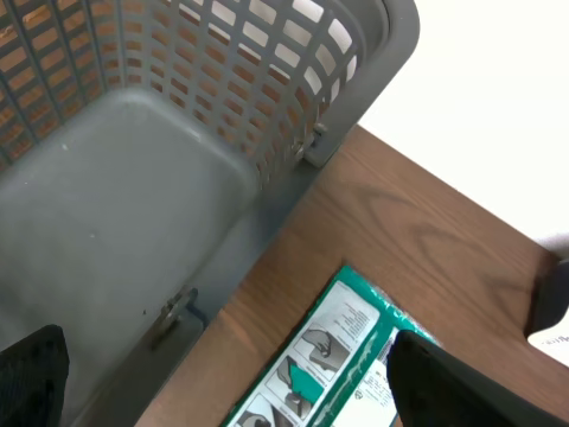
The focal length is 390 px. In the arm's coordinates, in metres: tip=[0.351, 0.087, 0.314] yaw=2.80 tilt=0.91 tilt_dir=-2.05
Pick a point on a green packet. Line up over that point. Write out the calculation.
Green packet: pixel (320, 387)
Where the gripper would land: (169, 385)
Offset right in the image ≈ 0.153 m
Offset up in the image ≈ -0.001 m
Image right, in the arm's axes = (cos(yaw), sin(yaw)) = (cos(2.80), sin(2.80)) = (-0.942, 0.335)
Image up, in the arm's axes = (-sin(yaw), cos(yaw)) = (-0.335, -0.942)
Move = offset right * image right + offset up * image up = 0.153 * (-0.942, 0.335) + (-0.001) * (-0.335, -0.942) = (-0.144, 0.052) m
New position = tip + move = (0.351, 0.087) + (-0.144, 0.052) = (0.207, 0.139) m
Length of the move = sqrt((-0.144)^2 + 0.052^2) = 0.153 m
Lined up to begin with (within 0.02 m)? 0.153 >= 0.02, so no
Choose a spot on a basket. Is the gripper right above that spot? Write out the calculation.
Basket: pixel (83, 132)
Where the gripper would land: (169, 385)
Offset right in the image ≈ -0.119 m
Offset up in the image ≈ 0.259 m
Image right, in the arm's axes = (cos(yaw), sin(yaw)) = (cos(2.80), sin(2.80)) = (-0.942, 0.335)
Image up, in the arm's axes = (-sin(yaw), cos(yaw)) = (-0.335, -0.942)
Move = offset right * image right + offset up * image up = -0.119 * (-0.942, 0.335) + 0.259 * (-0.335, -0.942) = (0.025, -0.284) m
New position = tip + move = (0.351, 0.087) + (0.025, -0.284) = (0.376, -0.197) m
Length of the move = sqrt(0.025^2 + (-0.284)^2) = 0.285 m
Lined up (within 0.02 m)? 0.285 >= 0.02, so no
